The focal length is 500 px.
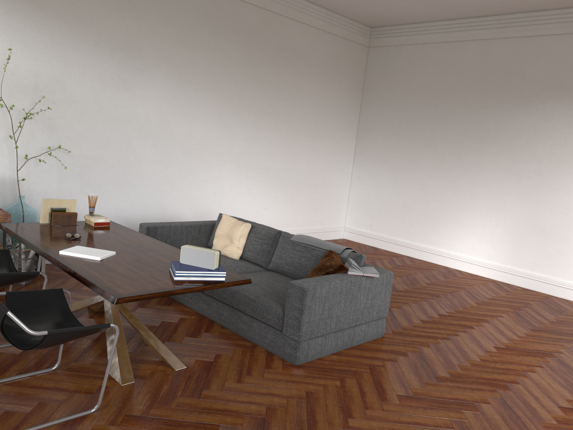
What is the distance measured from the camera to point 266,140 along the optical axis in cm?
795

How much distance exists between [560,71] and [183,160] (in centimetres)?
544

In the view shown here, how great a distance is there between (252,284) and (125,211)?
105 inches

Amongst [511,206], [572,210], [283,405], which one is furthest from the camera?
[511,206]

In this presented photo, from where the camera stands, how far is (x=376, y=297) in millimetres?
4563

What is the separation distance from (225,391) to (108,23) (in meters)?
4.63

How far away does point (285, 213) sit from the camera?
8575 millimetres

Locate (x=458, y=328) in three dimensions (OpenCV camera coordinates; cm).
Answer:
(182, 109, 526)

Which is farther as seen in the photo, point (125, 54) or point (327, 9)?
point (327, 9)

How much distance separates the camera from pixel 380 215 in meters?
9.22

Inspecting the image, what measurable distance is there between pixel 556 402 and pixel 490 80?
213 inches

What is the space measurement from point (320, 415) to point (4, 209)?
4.25 meters

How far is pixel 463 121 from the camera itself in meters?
8.02

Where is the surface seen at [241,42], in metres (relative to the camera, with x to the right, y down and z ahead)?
(-0.66, -2.67, 7.25)

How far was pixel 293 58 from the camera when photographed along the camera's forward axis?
26.3 feet

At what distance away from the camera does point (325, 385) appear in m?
3.66

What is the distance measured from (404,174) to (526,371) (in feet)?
16.4

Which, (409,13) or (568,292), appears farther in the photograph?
(409,13)

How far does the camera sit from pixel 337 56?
873cm

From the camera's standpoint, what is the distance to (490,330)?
5323 mm

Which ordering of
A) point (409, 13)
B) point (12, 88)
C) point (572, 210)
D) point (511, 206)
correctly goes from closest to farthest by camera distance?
point (12, 88) < point (572, 210) < point (511, 206) < point (409, 13)

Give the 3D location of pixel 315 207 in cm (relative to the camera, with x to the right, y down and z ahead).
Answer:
(54, -34, 910)

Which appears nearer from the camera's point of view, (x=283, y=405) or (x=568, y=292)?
(x=283, y=405)
